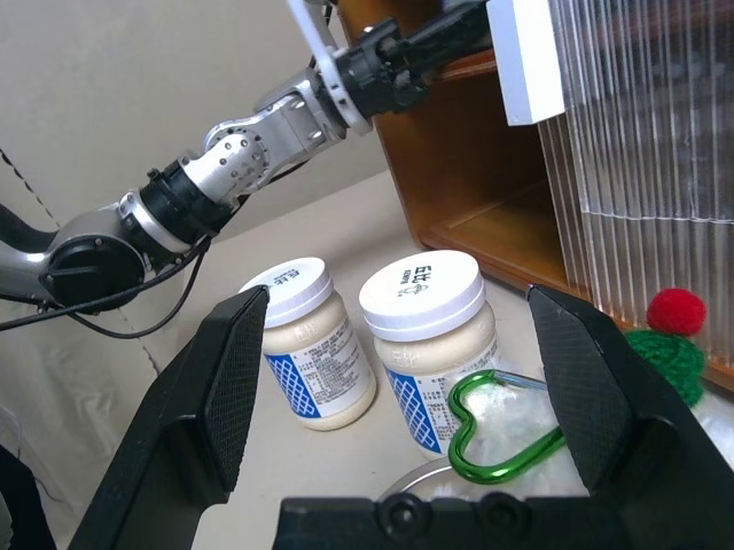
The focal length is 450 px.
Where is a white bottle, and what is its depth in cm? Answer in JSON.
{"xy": [429, 315], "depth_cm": 18.5}
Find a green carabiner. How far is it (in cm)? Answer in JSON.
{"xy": [496, 474], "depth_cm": 10.3}
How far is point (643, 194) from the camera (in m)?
0.189
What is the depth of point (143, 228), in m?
0.331
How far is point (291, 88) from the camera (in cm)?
32.2
